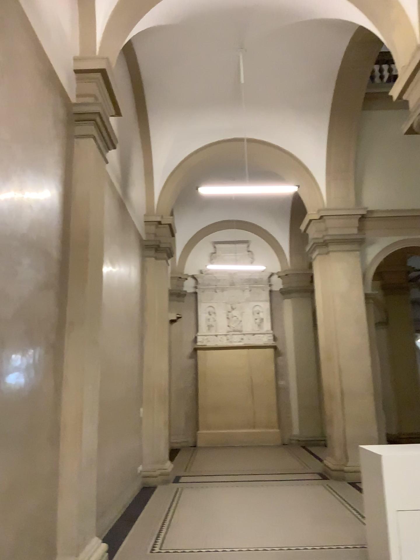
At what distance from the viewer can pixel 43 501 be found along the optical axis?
3.43 m

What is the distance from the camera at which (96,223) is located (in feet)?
14.3

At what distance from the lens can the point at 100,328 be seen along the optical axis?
14.4ft

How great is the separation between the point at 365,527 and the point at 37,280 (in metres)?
3.56

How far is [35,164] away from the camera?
11.2ft

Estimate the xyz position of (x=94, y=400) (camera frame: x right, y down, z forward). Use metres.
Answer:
(-1.02, 1.06, 4.07)

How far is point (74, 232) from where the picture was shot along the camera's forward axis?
4180mm

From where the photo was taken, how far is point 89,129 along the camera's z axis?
4543 millimetres

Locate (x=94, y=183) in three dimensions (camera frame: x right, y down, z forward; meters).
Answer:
(-1.11, -0.90, 4.44)

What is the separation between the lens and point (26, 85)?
3307 mm

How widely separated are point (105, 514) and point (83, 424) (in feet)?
3.99

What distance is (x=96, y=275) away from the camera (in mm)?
4289

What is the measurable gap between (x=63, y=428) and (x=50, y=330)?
0.83m

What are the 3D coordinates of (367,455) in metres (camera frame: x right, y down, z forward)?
(1.36, 1.53, 4.05)

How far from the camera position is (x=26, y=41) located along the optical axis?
3363 millimetres
